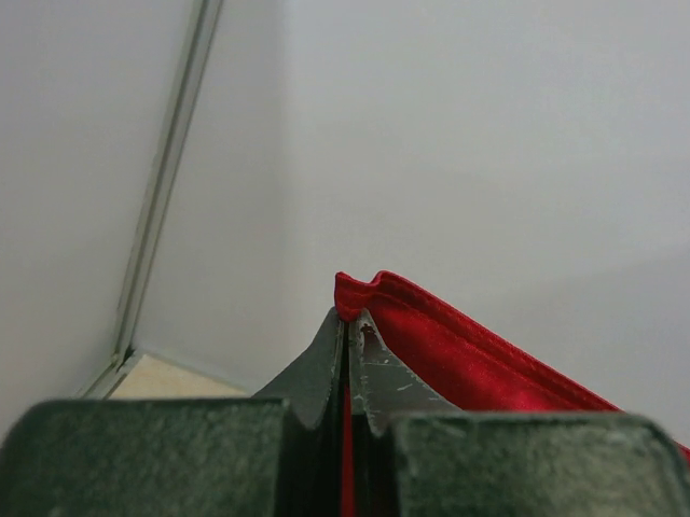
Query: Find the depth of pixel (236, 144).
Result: About 71.1 cm
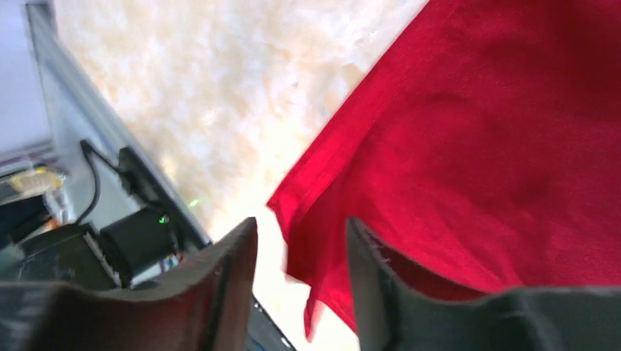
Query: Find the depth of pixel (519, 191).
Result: About 12.6 cm
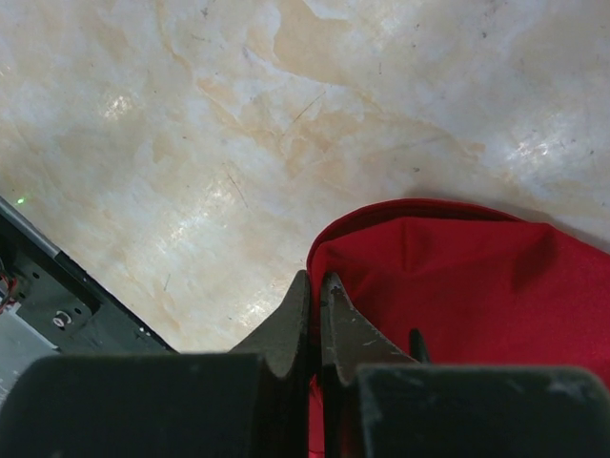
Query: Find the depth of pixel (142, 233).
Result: About 26.2 cm
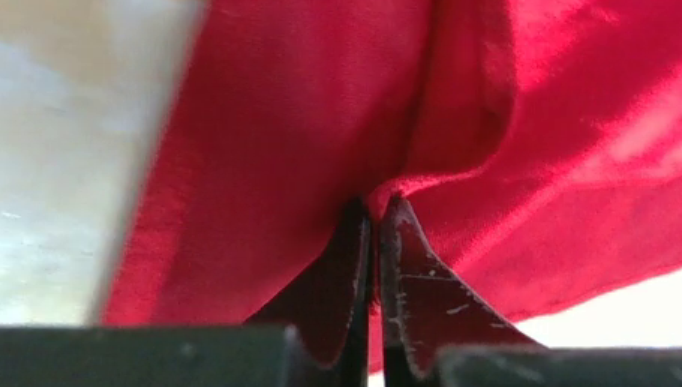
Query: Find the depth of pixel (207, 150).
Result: About 11.6 cm
